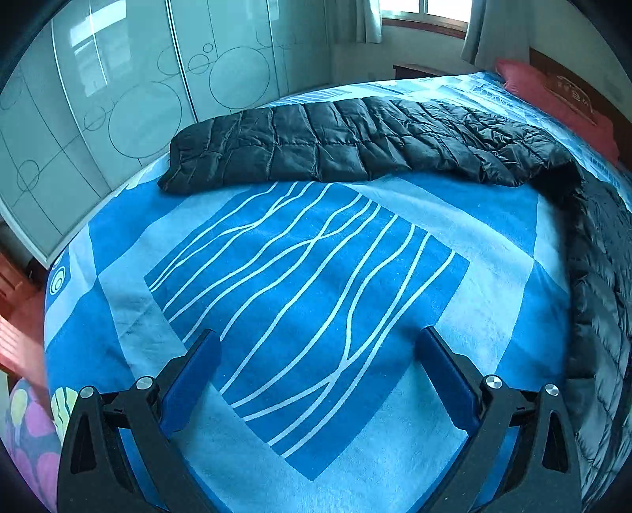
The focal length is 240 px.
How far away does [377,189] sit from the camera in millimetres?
167

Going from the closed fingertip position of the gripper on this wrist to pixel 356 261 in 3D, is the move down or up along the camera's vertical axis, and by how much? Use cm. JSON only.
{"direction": "up", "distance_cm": 3.7}

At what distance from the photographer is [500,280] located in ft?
0.386

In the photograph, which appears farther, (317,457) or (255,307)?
(255,307)

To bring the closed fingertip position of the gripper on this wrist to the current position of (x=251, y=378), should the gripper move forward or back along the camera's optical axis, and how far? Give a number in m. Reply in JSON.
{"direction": "back", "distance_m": 0.031}

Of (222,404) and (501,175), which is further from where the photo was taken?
(501,175)

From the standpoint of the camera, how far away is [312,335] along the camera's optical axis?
0.364 ft

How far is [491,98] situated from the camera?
1.512ft

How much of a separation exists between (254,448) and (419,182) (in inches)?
7.87

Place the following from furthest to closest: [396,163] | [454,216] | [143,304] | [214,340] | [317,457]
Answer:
[396,163] > [454,216] > [143,304] > [214,340] > [317,457]

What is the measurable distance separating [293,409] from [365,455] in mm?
37

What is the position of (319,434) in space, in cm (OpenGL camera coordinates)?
(0.0, -7.1, -8.4)

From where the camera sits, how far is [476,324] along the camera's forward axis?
10.5 cm

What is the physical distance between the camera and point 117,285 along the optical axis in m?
0.136

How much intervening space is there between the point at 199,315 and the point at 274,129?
0.192m

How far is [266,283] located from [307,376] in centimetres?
5.5

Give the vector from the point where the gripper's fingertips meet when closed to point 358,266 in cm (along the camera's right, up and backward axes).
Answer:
(2.2, 3.4, -0.1)

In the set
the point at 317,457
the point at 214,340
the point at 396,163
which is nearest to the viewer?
the point at 317,457

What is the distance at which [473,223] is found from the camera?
0.144m

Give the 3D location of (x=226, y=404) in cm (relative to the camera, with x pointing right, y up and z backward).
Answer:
(-4.2, -6.4, -9.2)

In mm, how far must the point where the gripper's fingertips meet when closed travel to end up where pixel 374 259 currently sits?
50

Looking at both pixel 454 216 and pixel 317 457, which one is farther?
pixel 454 216

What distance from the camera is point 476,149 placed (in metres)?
0.186

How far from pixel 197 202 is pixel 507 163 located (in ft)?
0.958

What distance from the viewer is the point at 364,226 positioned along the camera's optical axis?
14.8cm

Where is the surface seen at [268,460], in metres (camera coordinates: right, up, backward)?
(-0.021, -0.083, -0.076)

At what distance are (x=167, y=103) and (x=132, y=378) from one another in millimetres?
1611
